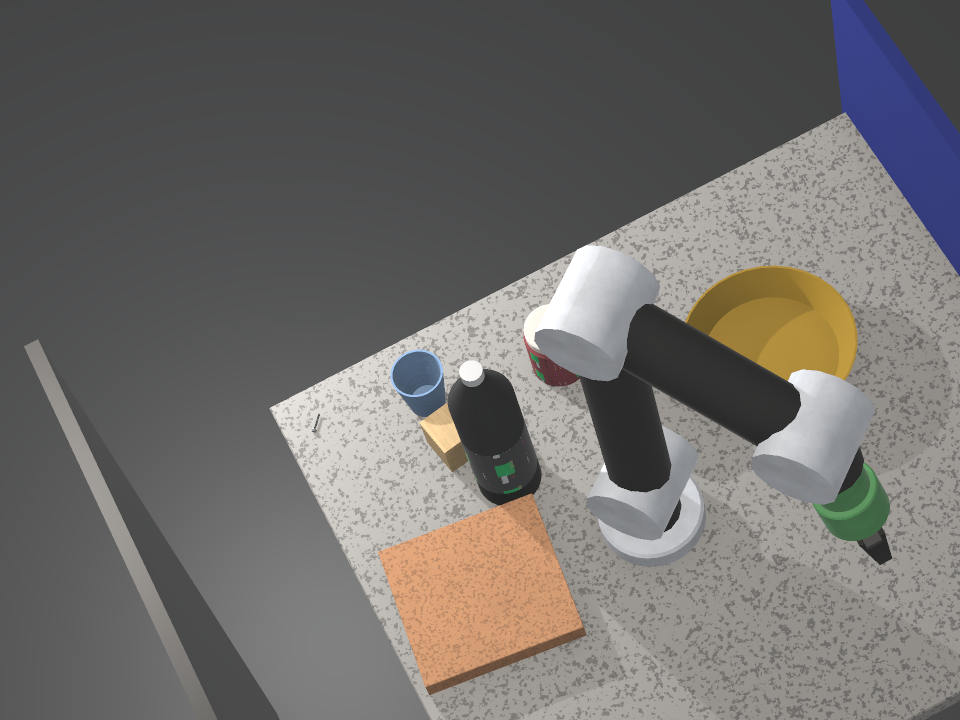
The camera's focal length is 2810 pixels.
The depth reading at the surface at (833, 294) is 3.83 meters.
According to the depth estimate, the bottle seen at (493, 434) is 3.62 meters from the camera.
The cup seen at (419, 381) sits 3.90 meters from the camera.
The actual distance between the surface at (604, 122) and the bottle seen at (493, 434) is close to 1.66 meters.
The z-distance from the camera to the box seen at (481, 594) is 3.72 meters.
